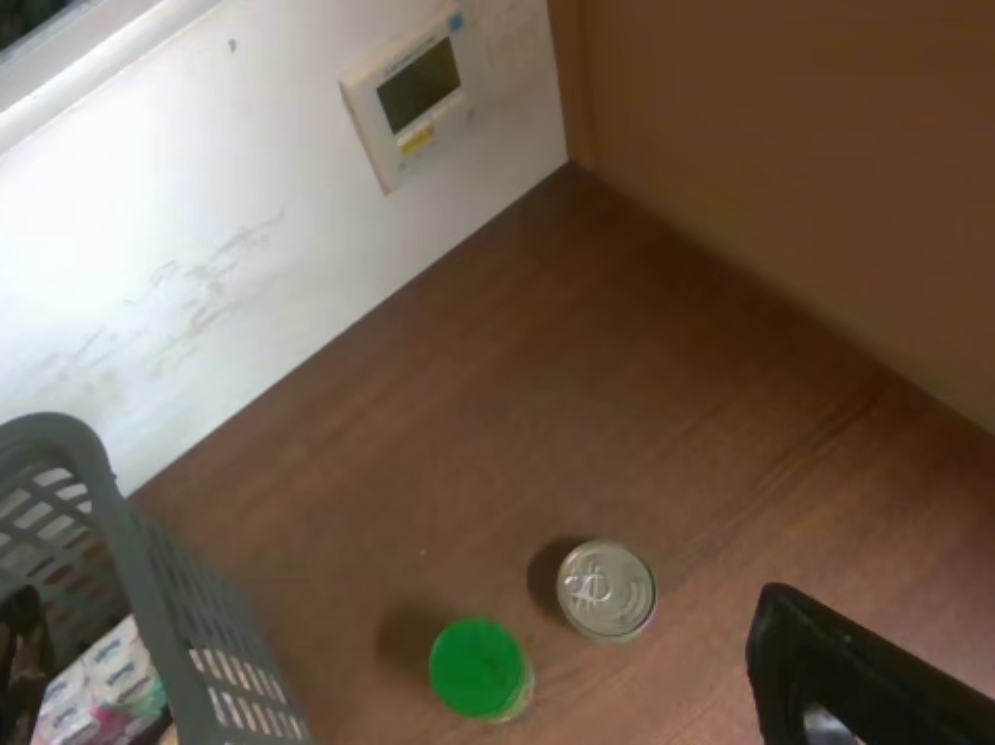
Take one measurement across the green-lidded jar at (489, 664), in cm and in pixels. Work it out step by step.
Real span: about 6.5 cm
Edge pixels: (448, 706), (514, 640)
Span in pixels = sqrt((514 - 448)^2 + (706 - 640)^2) = 93 px
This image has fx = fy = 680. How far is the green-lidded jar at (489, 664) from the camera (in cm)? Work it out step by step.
Distance = focal length * real span / span in pixels = 680 * 6.5 / 93 = 47.5 cm
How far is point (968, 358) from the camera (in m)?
0.51
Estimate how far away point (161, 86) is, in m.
0.48
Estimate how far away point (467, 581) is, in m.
0.59
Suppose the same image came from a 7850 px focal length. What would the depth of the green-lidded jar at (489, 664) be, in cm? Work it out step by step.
Distance = focal length * real span / span in pixels = 7850 * 6.5 / 93 = 548.7 cm
